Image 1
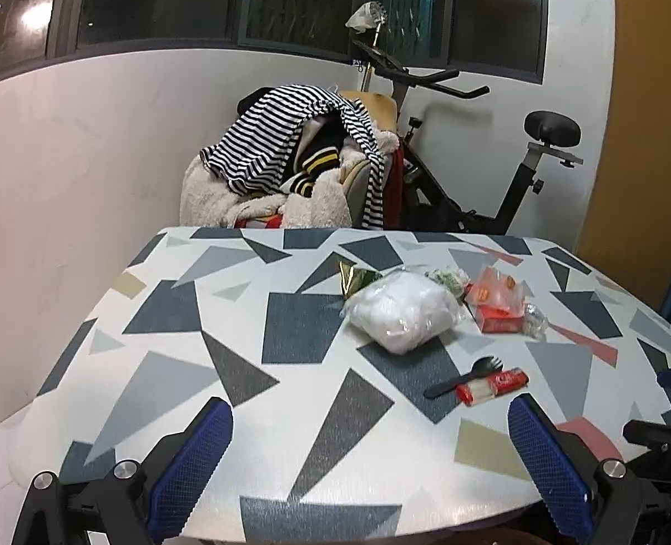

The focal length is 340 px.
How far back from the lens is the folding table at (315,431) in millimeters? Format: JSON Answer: {"estimate_mm": 269}
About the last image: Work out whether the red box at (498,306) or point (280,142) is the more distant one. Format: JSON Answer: {"estimate": "point (280,142)"}
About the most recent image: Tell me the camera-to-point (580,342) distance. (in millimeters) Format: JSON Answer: {"estimate_mm": 373}
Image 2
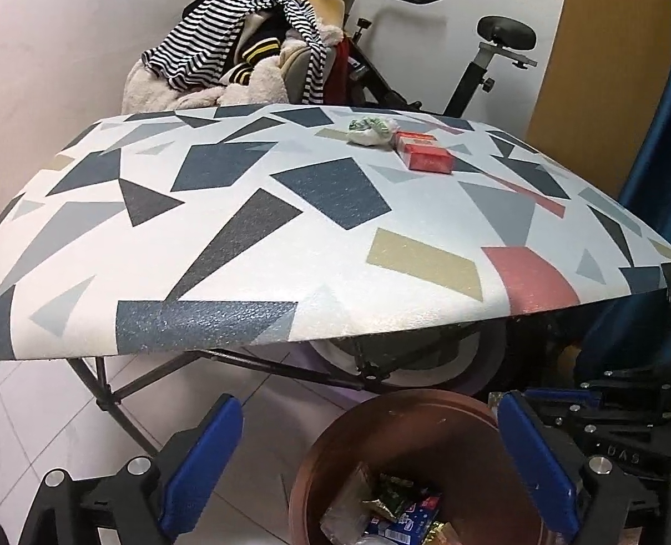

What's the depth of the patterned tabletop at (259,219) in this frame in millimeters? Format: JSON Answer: {"estimate_mm": 273}
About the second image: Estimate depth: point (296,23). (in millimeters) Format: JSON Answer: {"estimate_mm": 746}
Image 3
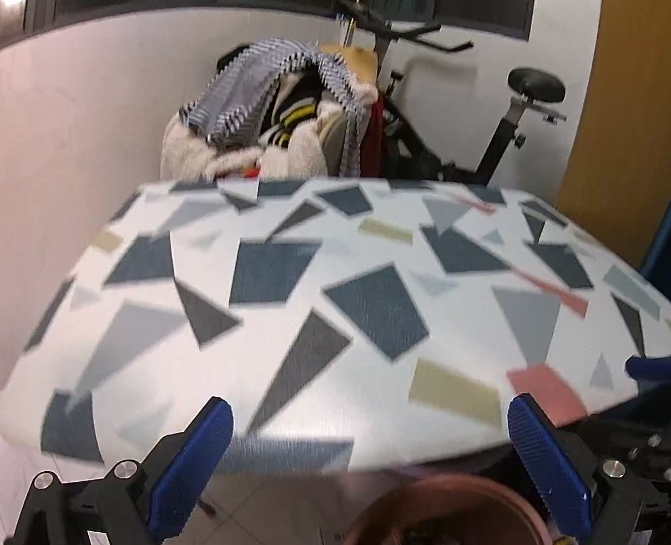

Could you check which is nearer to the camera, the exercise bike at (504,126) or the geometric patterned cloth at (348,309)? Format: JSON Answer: {"estimate": "geometric patterned cloth"}
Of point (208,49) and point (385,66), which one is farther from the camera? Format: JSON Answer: {"estimate": "point (385,66)"}
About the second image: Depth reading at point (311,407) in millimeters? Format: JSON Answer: {"estimate_mm": 668}
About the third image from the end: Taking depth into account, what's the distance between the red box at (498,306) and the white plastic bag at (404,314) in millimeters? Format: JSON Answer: {"estimate_mm": 144}
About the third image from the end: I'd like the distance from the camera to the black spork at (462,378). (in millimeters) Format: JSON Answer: {"estimate_mm": 322}
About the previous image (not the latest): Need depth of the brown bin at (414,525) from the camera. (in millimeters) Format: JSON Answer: {"estimate_mm": 367}
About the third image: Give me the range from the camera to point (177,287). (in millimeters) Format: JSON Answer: {"estimate_mm": 384}
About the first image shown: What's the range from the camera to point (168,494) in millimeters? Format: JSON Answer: {"estimate_mm": 65}
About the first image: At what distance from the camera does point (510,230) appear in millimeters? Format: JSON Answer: {"estimate_mm": 1347}
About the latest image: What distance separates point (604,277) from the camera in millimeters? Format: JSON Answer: {"estimate_mm": 446}
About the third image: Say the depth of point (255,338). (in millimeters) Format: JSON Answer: {"estimate_mm": 324}
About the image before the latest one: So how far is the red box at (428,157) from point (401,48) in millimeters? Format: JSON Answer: {"estimate_mm": 1246}
